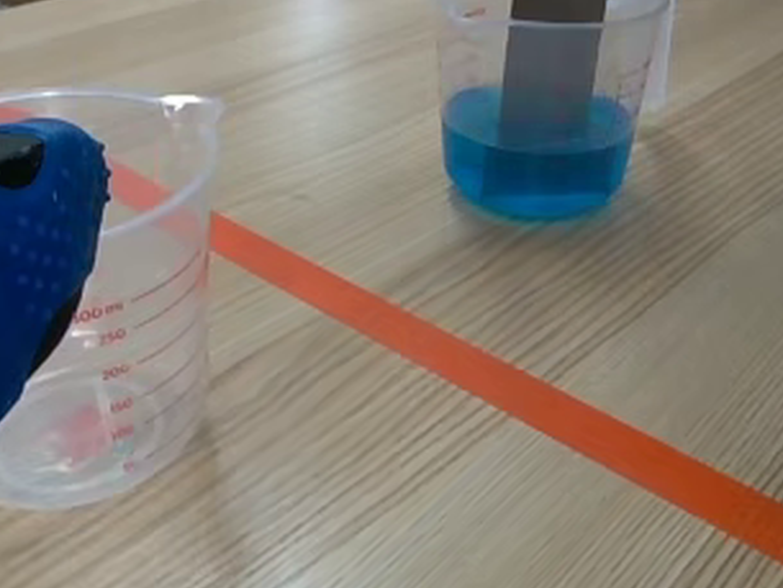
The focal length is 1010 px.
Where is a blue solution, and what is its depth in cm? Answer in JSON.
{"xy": [550, 178], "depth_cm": 39.1}
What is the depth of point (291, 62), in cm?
56.6
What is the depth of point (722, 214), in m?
0.42
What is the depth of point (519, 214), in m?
0.40
